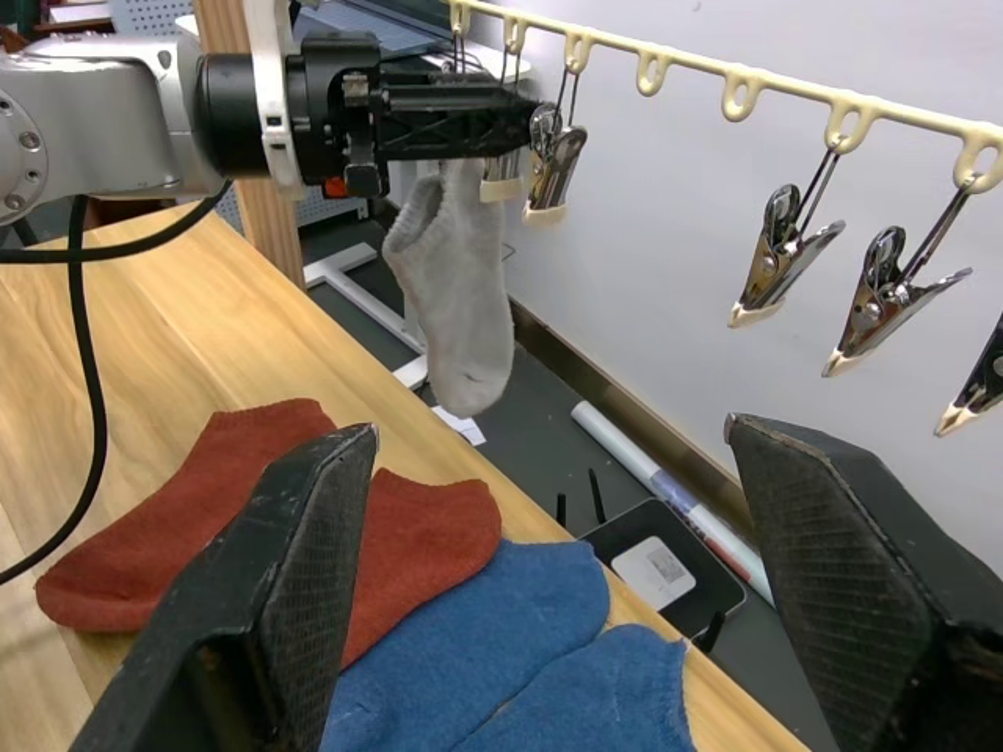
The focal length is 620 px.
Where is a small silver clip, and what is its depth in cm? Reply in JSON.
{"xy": [785, 251], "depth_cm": 20.8}
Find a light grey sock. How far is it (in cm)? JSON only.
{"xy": [444, 238], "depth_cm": 29.7}
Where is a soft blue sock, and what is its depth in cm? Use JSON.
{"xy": [433, 680], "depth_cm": 28.7}
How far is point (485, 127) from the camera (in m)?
0.24
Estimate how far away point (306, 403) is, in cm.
39.0
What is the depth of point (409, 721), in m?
0.27
